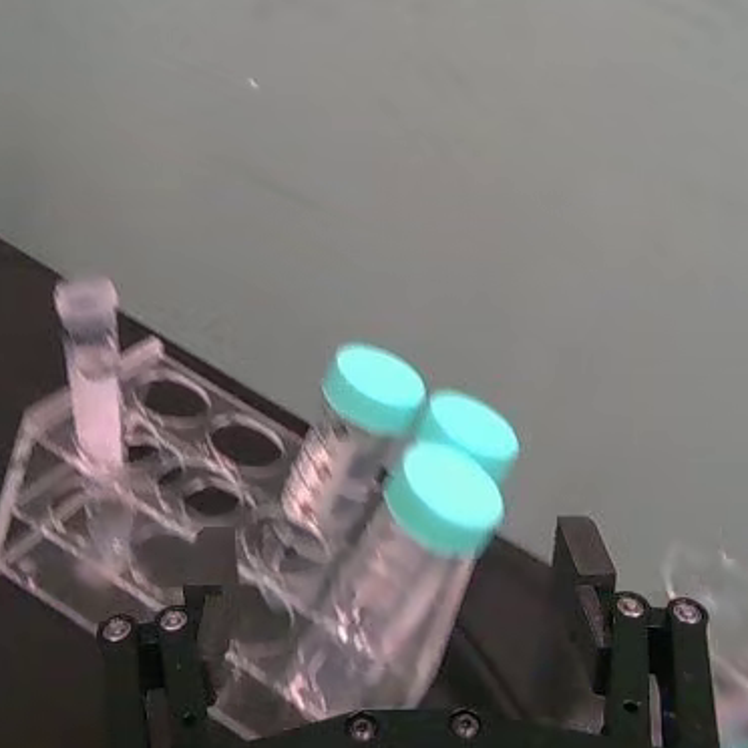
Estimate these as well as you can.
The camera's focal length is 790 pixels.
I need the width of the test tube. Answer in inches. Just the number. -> 0.6
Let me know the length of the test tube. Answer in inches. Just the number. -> 2.6
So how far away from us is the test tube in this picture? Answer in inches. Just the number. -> 9.9
